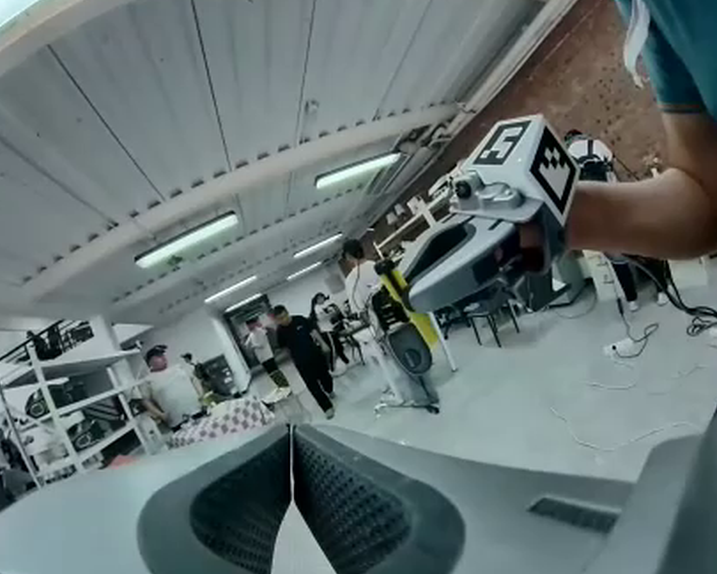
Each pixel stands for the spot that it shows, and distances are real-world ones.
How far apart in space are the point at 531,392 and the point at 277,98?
4.134m

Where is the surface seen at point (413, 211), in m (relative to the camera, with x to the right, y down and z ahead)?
(1.291, -1.725, 6.197)

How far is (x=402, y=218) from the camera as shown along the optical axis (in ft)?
22.274

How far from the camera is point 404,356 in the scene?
9.978 feet

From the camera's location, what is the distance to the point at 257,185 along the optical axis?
3.418 meters

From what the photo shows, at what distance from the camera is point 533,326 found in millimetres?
4036

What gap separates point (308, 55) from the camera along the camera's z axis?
7.147 ft

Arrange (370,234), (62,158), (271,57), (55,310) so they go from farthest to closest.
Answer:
(370,234)
(55,310)
(271,57)
(62,158)

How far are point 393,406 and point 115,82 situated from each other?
4.679m

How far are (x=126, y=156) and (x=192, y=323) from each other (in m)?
5.148

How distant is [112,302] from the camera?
402.8 cm

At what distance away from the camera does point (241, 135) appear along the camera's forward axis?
2.680 metres

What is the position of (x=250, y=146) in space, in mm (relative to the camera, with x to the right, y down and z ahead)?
(-1281, -1809, 2958)

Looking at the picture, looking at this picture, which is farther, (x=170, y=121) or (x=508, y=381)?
(x=508, y=381)

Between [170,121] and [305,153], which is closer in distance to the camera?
[170,121]

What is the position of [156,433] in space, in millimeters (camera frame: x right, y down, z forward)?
(-3458, 2651, 3453)

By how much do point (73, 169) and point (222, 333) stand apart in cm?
542.4

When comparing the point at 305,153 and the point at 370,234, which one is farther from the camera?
the point at 370,234

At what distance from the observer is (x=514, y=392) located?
278.1cm

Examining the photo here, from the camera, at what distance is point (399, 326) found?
3.059m

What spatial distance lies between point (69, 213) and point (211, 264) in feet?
11.524

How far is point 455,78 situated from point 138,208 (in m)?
5.251

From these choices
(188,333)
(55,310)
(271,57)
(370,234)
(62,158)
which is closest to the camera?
(62,158)
